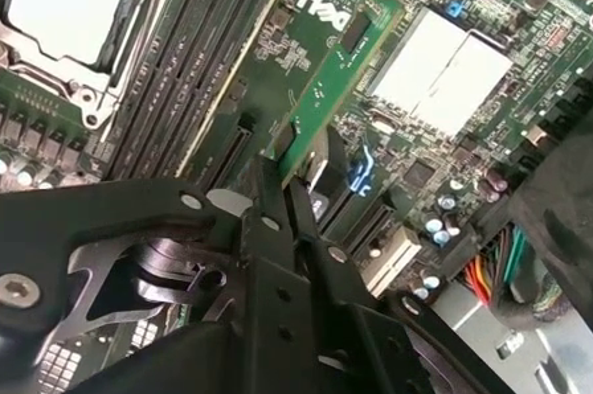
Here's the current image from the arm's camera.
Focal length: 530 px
Of the left or right border of the picture, which does the silver heat sink near x=436, y=62 sit away from?
(A) right (B) left
B

Would a gripper entering from the right border of the photo reach the silver heat sink near x=436, y=62 sooner than one entering from the left border?
(A) no (B) yes
B

